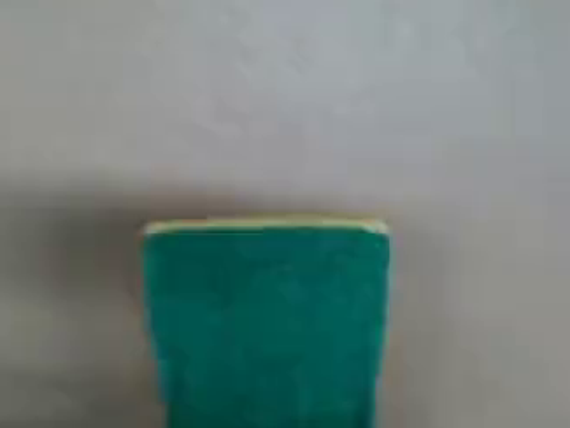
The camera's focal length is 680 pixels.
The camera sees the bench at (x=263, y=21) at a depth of 8 inches.
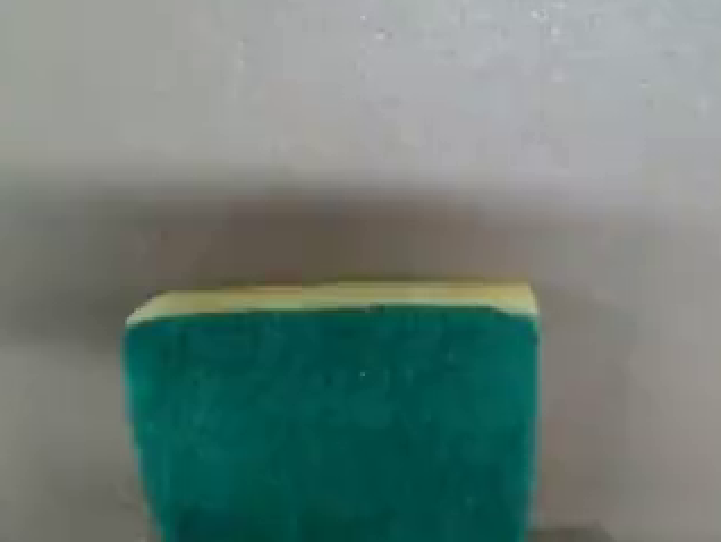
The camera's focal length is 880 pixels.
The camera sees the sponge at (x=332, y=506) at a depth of 6 inches.
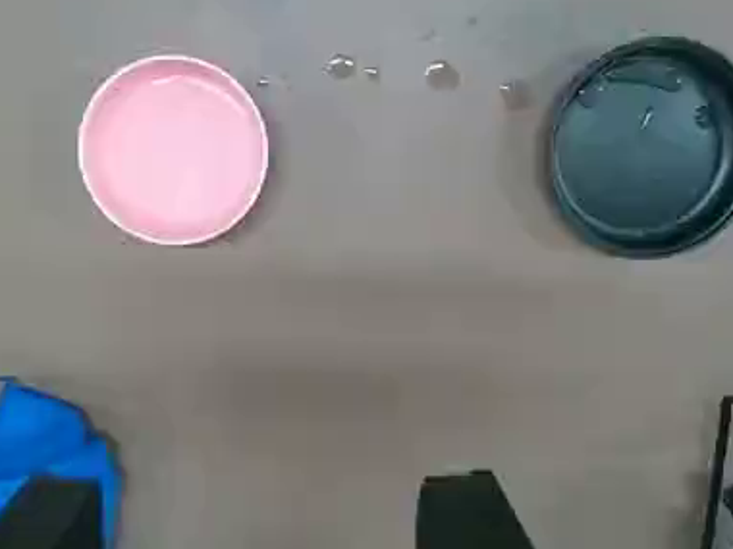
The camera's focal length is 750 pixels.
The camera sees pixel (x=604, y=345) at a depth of 25 inches.
